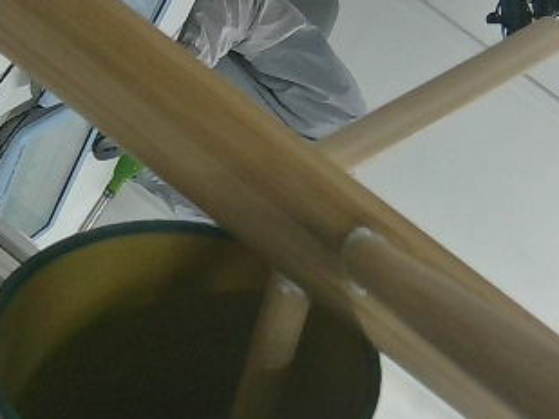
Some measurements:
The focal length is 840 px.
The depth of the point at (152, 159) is 17 cm.
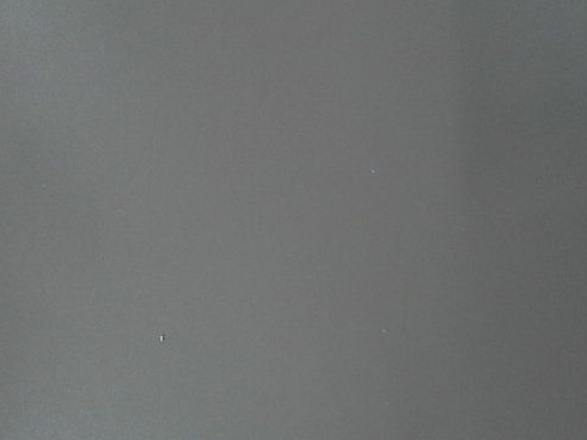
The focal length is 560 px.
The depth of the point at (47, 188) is 35 cm.
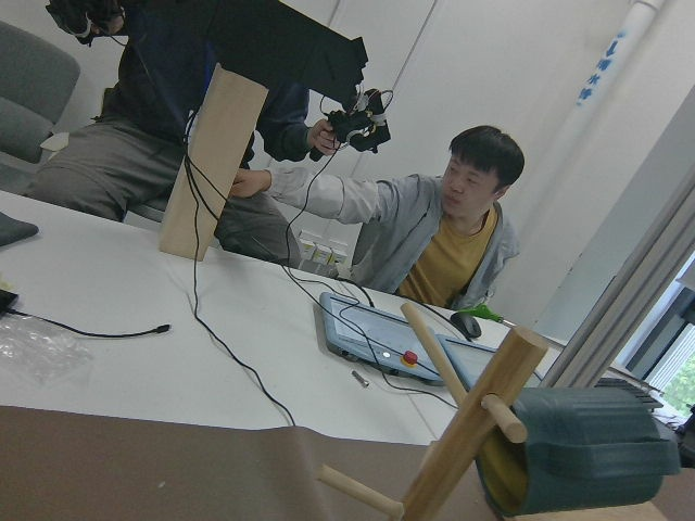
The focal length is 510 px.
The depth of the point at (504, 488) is 35 cm.
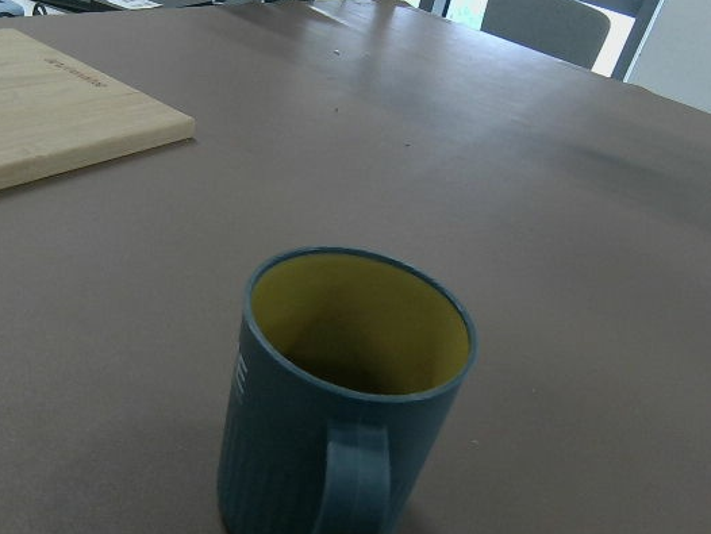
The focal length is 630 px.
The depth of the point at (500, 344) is 39 cm.
